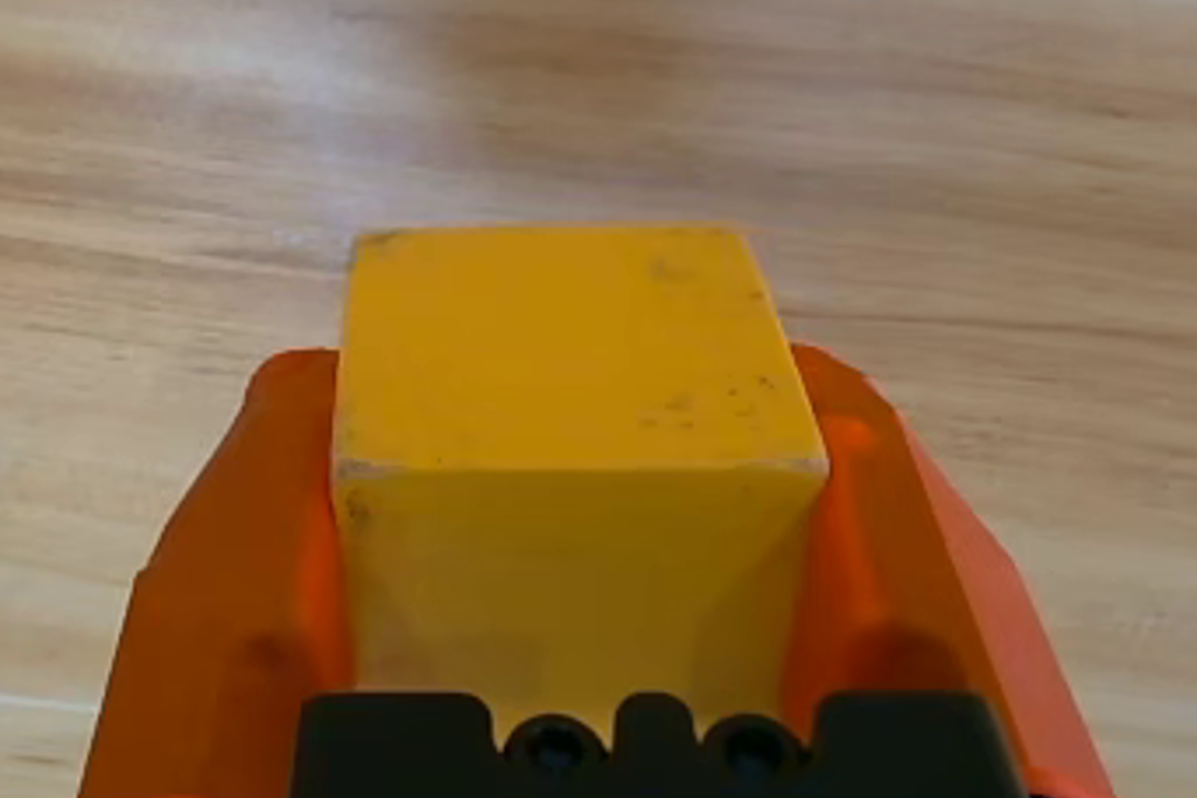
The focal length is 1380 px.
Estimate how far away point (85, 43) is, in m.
0.21
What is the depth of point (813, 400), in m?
0.13
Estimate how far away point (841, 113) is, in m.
0.21
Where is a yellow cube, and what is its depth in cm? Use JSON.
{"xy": [579, 449], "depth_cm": 12.0}
